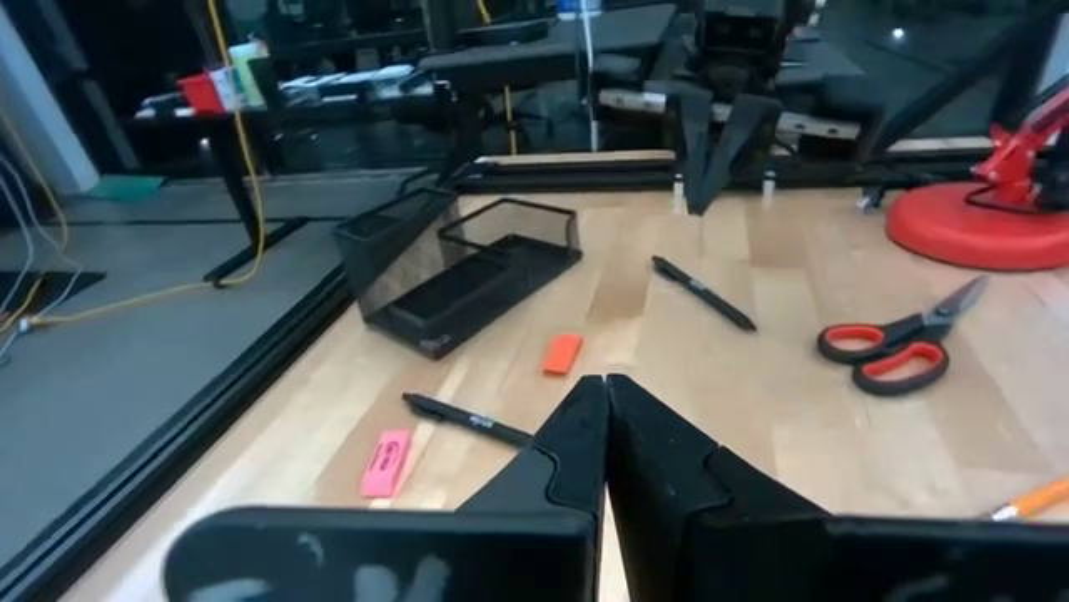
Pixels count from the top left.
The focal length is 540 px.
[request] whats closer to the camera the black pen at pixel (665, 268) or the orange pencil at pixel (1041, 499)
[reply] the orange pencil
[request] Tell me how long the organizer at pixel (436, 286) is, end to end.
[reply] 225 mm
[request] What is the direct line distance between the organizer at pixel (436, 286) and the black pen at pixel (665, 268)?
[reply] 217 mm
